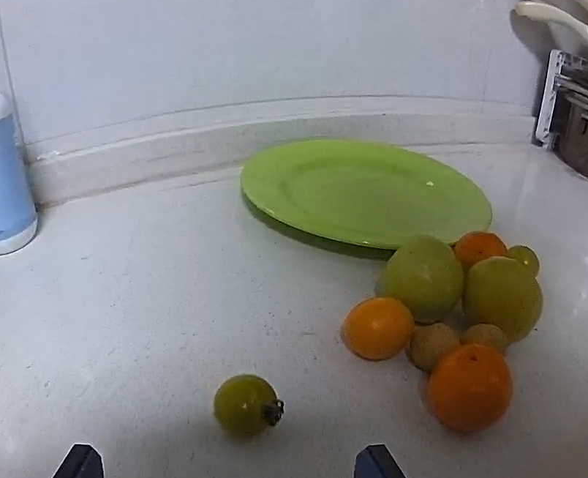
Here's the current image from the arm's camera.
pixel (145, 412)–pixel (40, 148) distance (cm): 30.4
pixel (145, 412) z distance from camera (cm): 19.7
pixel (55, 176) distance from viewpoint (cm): 38.4
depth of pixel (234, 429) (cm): 17.9
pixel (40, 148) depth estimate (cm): 37.8
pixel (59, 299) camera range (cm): 27.0
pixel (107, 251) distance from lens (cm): 32.0
